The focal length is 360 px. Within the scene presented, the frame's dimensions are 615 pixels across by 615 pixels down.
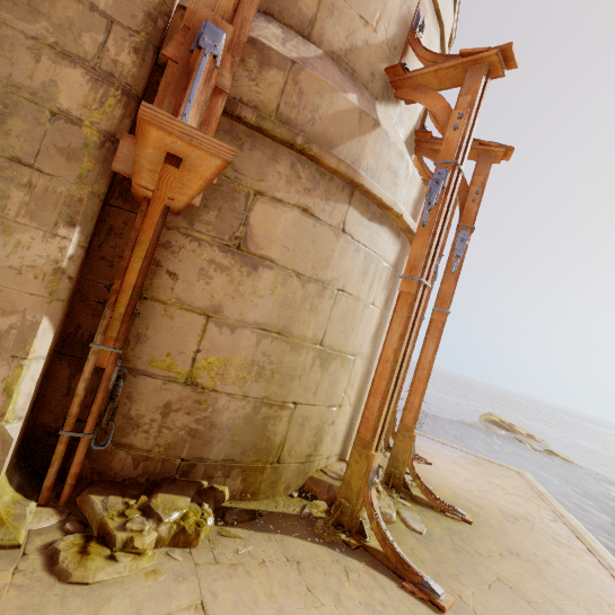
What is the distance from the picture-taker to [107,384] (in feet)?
8.74

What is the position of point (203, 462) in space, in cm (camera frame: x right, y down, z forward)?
(-91, 135, 318)

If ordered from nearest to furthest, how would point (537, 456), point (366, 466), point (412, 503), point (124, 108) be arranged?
1. point (124, 108)
2. point (366, 466)
3. point (412, 503)
4. point (537, 456)

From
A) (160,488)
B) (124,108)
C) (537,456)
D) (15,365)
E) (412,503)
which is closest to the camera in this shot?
(15,365)

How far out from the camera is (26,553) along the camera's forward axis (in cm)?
213

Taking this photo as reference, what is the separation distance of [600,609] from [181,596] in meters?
4.03

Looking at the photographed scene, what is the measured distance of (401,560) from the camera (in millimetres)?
3113

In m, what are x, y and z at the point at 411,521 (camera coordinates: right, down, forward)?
(1.15, 2.38, 4.05)

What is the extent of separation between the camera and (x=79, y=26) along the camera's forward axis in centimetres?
248

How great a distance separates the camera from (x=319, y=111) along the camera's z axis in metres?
3.34

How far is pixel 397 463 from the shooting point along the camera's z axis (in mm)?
4896

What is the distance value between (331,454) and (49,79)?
169 inches

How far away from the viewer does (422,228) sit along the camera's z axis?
360cm

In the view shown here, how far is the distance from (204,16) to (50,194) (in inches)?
62.5

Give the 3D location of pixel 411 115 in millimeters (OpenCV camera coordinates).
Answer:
(1422, -2629, 4914)

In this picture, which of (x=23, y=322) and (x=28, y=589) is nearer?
(x=28, y=589)

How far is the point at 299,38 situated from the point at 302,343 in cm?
305

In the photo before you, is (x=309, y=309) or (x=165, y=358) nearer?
(x=165, y=358)

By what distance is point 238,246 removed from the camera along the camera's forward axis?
124 inches

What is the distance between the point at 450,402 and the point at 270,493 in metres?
51.1

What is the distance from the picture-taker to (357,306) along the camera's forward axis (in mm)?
4030

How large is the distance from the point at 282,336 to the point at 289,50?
2.65 m
